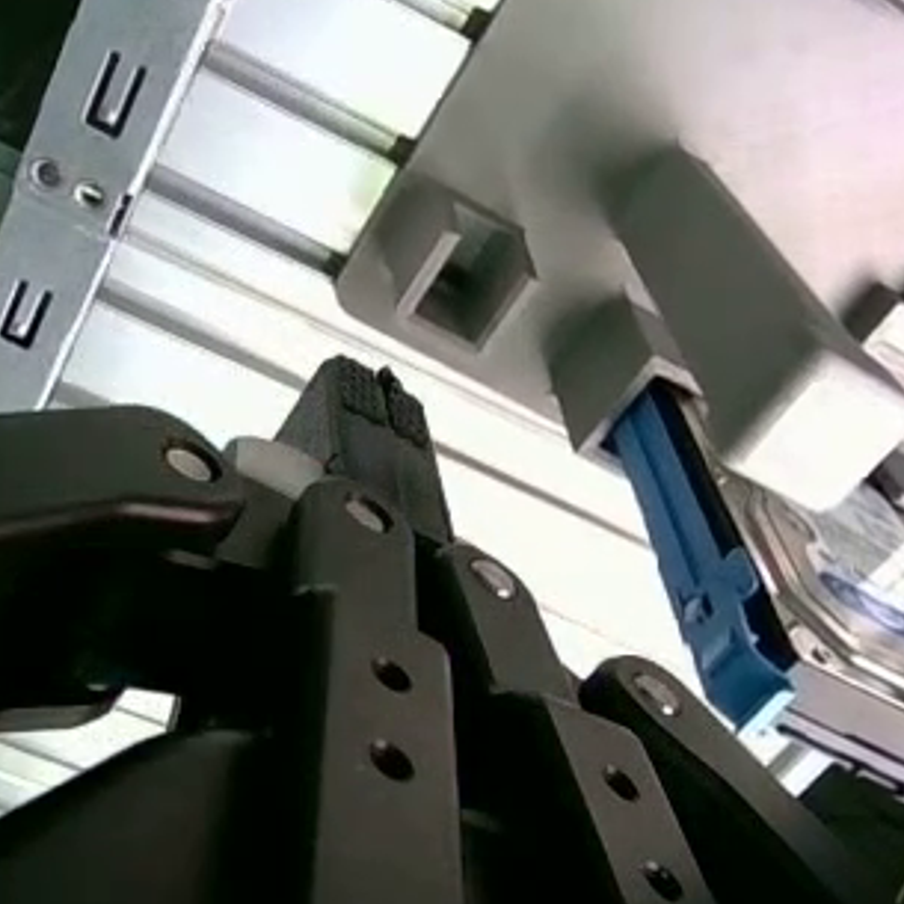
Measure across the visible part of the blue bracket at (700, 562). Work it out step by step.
Physical size ≈ 2.2 cm
Edge pixels: (661, 580), (745, 542)
Apparent size = √((745 − 661)² + (580 − 542)²) = 92 px
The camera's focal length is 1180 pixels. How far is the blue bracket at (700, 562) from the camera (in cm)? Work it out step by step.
Distance = focal length × physical size / apparent size = 1180 × 2.2 / 92 = 28.2 cm
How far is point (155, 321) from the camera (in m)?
0.373
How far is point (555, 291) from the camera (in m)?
0.357
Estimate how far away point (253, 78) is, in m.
0.330
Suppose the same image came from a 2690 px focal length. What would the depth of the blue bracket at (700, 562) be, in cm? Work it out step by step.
Distance = focal length × physical size / apparent size = 2690 × 2.2 / 92 = 64.3 cm
